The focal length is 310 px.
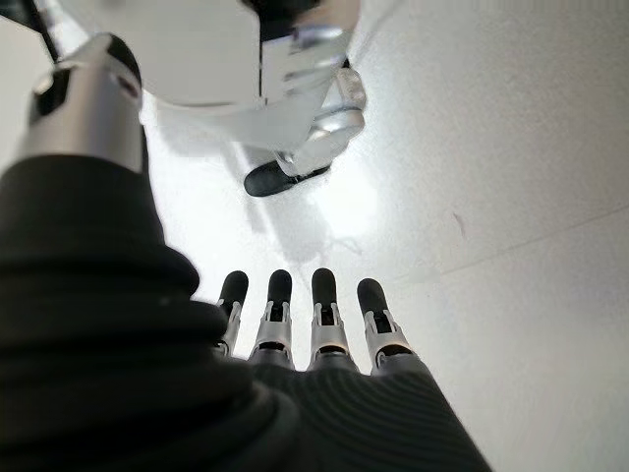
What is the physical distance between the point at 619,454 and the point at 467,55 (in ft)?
2.95

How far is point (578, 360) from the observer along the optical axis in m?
0.63

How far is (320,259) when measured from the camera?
0.61 meters

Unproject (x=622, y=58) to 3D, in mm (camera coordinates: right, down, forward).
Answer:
(551, -267, 529)

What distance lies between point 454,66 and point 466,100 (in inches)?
2.39

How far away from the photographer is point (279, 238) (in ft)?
2.00

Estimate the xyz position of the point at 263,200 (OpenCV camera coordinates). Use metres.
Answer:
(-0.060, -0.034, 0.597)

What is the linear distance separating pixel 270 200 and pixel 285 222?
0.05 m

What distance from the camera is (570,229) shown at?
58.3cm

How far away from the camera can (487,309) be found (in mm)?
620

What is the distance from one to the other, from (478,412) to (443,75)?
0.68m

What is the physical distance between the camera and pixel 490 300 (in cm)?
61.6

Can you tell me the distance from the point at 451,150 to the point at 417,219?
5.33 inches

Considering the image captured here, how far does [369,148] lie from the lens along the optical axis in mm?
564

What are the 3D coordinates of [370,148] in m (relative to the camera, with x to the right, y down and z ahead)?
(0.138, -0.125, 0.564)

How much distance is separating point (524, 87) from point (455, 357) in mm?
523

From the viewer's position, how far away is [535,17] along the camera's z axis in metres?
0.52

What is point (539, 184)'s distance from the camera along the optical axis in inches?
22.36
